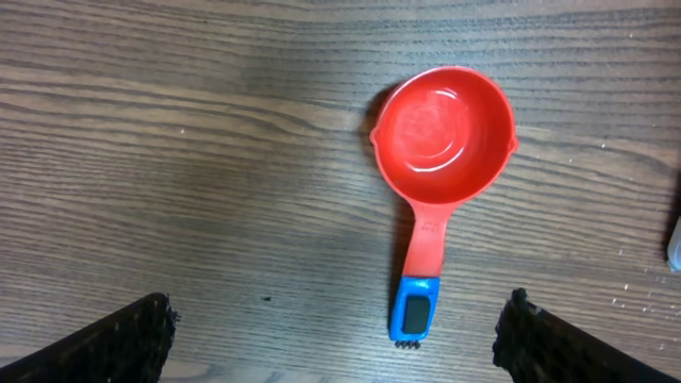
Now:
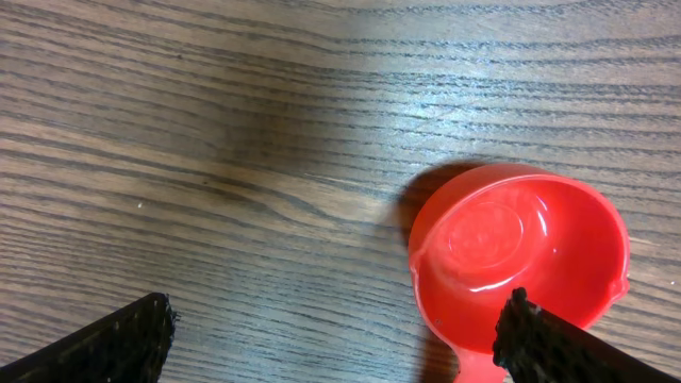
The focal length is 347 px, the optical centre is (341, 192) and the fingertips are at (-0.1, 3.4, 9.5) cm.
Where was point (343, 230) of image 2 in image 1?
[328, 138]
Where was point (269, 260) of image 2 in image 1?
[277, 164]
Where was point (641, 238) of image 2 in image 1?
[543, 128]
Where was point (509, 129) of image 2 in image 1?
[438, 54]
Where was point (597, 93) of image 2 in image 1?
[497, 24]
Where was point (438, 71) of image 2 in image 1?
[384, 18]
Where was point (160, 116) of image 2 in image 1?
[194, 65]
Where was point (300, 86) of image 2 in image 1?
[289, 36]
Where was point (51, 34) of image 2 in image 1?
[117, 13]
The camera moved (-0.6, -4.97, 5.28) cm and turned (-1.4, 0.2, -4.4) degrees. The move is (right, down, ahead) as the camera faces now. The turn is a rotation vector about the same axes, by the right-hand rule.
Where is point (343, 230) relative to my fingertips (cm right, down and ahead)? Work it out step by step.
Match in image 1: (328, 138)
Lens distortion: small
Without the rotation = (328, 138) rotated by (1.4, -0.2, 4.4) degrees = (331, 128)
Shift in y = 128 − 230 = -102 px
Pixels from centre = 128 − 192 = -64 px
Depth = (focal length × move down − pixels from centre × move ahead) ÷ shift = (347 × (-4.97) − (-64) × 5.28) ÷ (-102) = (-1724.59 − (-337.92)) ÷ (-102) = -1386.67 ÷ (-102) = 13.6 cm
Right of the camera = (x − centre x) × depth ÷ focal length = (343 − 341) × 13.6 ÷ 347 = 0.1 cm
Down from the camera = (y − centre y) × depth ÷ focal length = (230 − 192) × 13.6 ÷ 347 = 1.5 cm
Offset = (right, down, depth) − fingertips = (0.1, 1.5, 13.6) − (-0.1, 3.4, 9.5) = (0.2, -1.9, 4.1) cm
If I closed now, would that point be between the fingertips? no
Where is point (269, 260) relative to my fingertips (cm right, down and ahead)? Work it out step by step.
Match in image 1: (277, 164)
Lens distortion: small
Without the rotation = (277, 164) rotated by (1.4, -0.2, 4.4) degrees = (278, 151)
Shift in y = 151 − 260 = -109 px
Pixels from centre = 151 − 192 = -41 px
Depth = (focal length × move down − pixels from centre × move ahead) ÷ shift = (347 × (-4.97) − (-41) × 5.28) ÷ (-109) = (-1724.59 − (-216.48)) ÷ (-109) = -1508.11 ÷ (-109) = 13.8 cm
Right of the camera = (x − centre x) × depth ÷ focal length = (269 − 341) × 13.8 ÷ 347 = -2.9 cm
Down from the camera = (y − centre y) × depth ÷ focal length = (260 − 192) × 13.8 ÷ 347 = 2.7 cm
Offset = (right, down, depth) − fingertips = (-2.9, 2.7, 13.8) − (-0.1, 3.4, 9.5) = (-2.8, -0.7, 4.3) cm
If I closed now, would that point be between the fingertips? no
